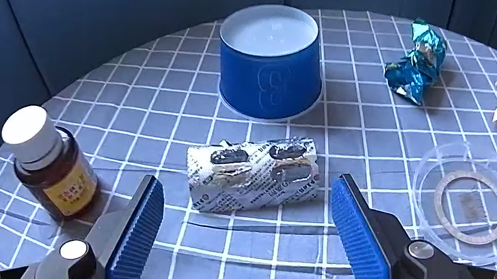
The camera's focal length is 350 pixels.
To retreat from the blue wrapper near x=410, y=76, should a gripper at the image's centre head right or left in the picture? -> left
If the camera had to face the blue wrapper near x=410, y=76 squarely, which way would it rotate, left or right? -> right
